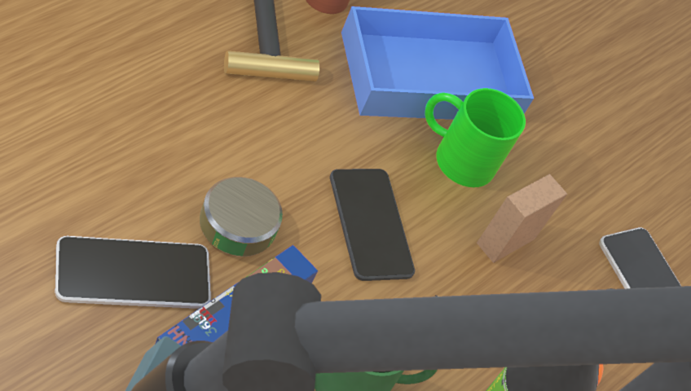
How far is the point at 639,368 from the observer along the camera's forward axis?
1.380 metres

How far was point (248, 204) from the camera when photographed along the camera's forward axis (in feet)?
4.321

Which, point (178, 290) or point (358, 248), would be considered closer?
point (178, 290)

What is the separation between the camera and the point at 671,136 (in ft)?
5.294

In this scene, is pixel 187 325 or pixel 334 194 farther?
pixel 334 194

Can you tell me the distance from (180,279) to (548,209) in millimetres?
415

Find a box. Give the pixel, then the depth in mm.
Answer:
[521, 217], 1340 mm

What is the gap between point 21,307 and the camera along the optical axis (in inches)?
47.72

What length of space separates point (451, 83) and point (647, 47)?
0.327m

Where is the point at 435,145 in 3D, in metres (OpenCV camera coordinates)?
(0.108, -0.060, 1.488)

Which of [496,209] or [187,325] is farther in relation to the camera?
[496,209]

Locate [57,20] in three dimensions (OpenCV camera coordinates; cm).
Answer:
(-33.4, -20.2, 143.6)

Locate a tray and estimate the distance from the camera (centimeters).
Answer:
[429,60], 156.4 centimeters

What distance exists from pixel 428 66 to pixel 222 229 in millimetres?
406

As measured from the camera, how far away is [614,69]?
165.8 centimetres

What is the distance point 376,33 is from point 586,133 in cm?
29.5

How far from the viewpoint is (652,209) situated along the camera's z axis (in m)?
1.528

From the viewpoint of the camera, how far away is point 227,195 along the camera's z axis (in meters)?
1.316

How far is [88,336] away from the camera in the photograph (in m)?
1.214
